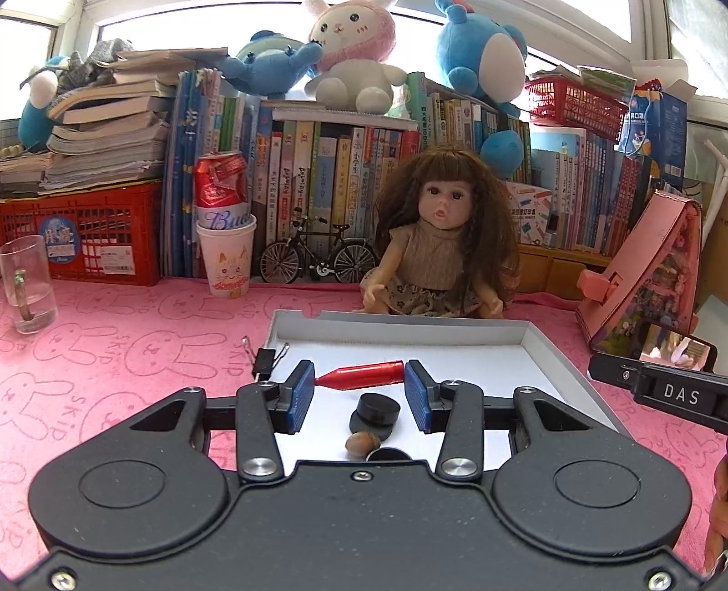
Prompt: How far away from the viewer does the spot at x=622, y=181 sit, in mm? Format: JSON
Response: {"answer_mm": 528}

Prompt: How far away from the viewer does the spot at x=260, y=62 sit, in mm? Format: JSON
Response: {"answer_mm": 405}

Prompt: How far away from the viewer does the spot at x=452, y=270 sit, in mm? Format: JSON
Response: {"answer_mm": 426}

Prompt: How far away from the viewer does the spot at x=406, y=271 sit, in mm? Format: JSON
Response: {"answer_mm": 441}

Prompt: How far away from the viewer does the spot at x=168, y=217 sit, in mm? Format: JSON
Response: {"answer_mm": 422}

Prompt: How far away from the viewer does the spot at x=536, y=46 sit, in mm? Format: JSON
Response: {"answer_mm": 530}

